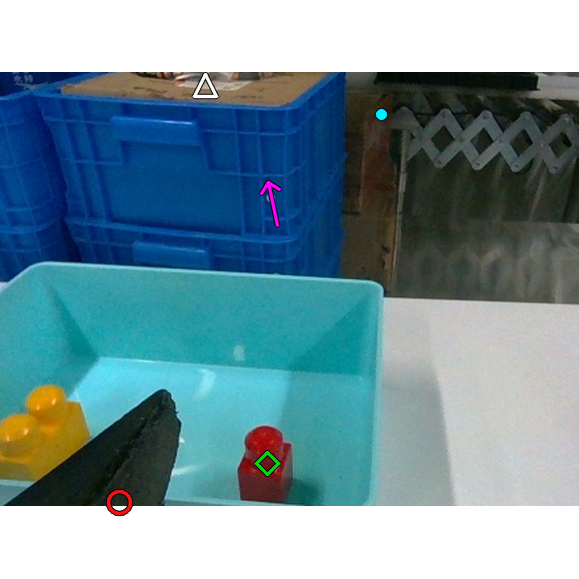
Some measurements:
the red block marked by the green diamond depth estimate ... 347 millimeters.
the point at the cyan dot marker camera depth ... 1118 millimeters.
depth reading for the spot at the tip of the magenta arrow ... 634 millimeters.
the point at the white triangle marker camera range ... 768 millimeters.
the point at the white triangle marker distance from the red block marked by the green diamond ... 590 millimeters.
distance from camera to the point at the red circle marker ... 80 millimeters.
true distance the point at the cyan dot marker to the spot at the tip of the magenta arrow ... 585 millimeters.
